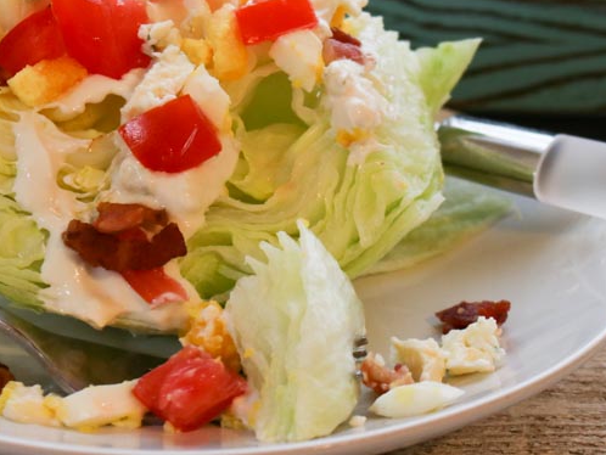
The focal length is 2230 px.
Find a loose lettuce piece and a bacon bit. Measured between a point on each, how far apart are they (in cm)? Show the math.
Loose lettuce piece: at (298, 340), depth ≈ 49.0 cm
Bacon bit: at (124, 247), depth ≈ 51.0 cm
Difference across the image ≈ 4.3 cm
Depth difference = 51.0 − 49.0 = 2.0 cm
Distance = √(difference across the image² + depth difference²) = √(4.3² + 2.0²) = 4.7 cm
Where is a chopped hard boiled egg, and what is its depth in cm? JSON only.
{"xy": [72, 406], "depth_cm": 48.3}
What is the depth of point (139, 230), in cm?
51.1
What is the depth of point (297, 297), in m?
0.498
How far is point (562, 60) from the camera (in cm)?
70.9
